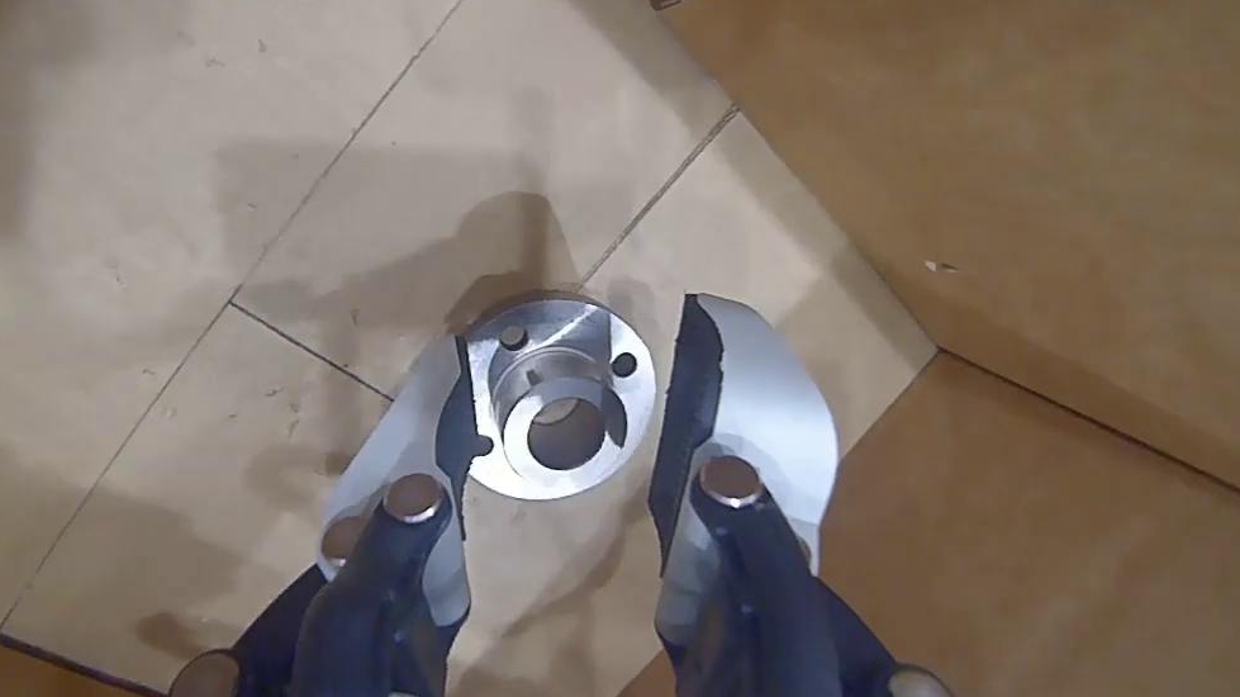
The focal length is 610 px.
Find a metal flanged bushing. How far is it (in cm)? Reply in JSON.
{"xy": [560, 371], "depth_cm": 14.8}
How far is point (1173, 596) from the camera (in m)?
0.12
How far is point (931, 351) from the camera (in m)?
0.20
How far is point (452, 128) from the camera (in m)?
0.14
